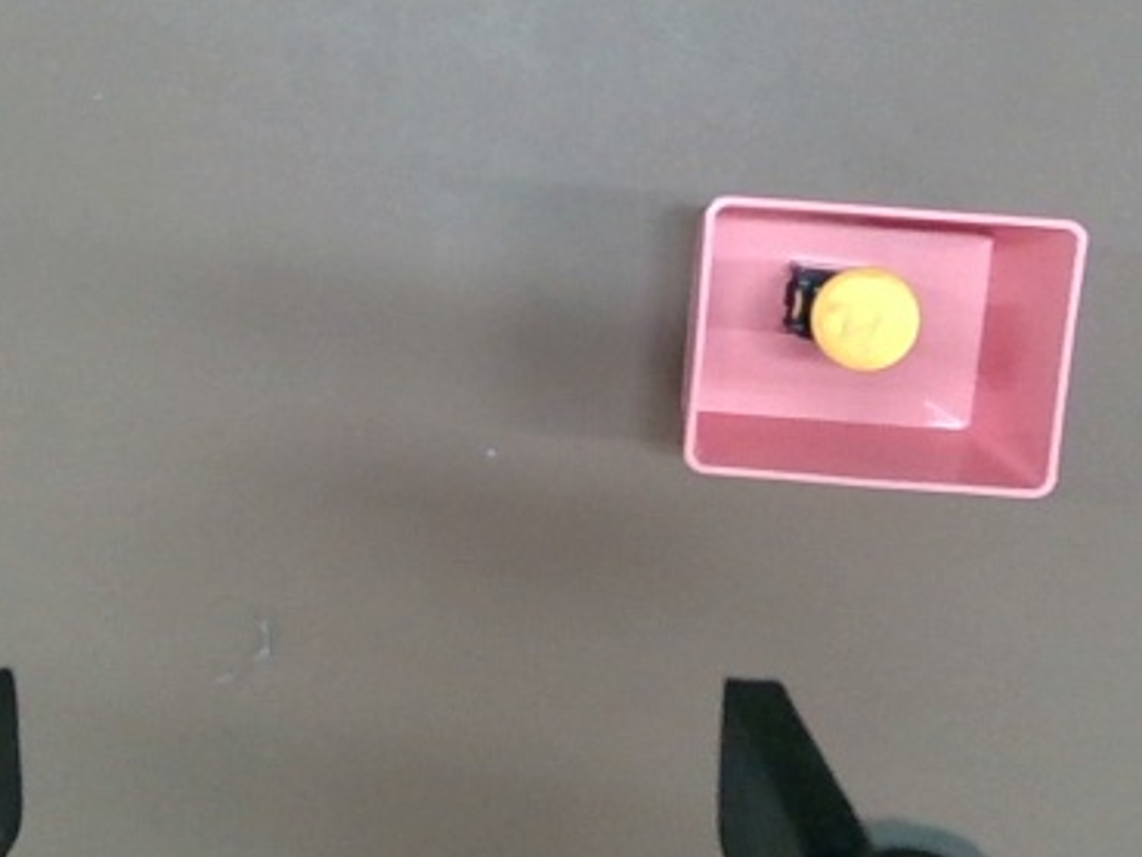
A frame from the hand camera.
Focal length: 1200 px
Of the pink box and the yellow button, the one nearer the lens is the yellow button.
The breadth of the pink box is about 15.0 cm.
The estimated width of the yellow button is 3.9 cm.
